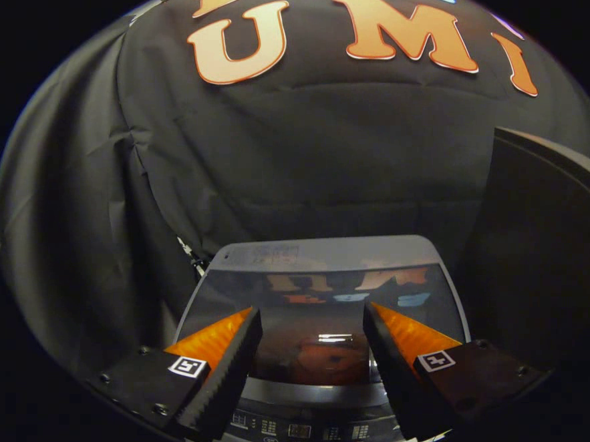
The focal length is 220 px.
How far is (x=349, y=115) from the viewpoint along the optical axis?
46.8cm

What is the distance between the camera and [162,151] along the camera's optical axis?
58.5cm

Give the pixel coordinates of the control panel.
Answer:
(305, 431)

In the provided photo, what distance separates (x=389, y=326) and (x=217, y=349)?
102mm

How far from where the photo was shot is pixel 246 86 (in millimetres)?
462

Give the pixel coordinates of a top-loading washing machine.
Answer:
(321,256)

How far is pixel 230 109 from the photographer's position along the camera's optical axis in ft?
1.689

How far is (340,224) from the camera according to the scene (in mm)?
656

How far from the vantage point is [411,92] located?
1.270 feet

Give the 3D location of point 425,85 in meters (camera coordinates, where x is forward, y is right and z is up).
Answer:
(0.361, 0.324, 0.400)

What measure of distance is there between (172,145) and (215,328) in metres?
0.697

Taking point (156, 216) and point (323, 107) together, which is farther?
point (156, 216)

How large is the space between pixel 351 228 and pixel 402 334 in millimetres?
577

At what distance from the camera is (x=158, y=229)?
0.680 meters

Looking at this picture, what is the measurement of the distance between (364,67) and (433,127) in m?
0.256

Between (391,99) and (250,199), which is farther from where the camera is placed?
(250,199)

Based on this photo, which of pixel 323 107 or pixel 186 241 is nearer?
pixel 323 107

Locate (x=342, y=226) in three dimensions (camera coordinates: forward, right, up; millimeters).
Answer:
(660, 147, -18)

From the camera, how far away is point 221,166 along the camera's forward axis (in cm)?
63.2
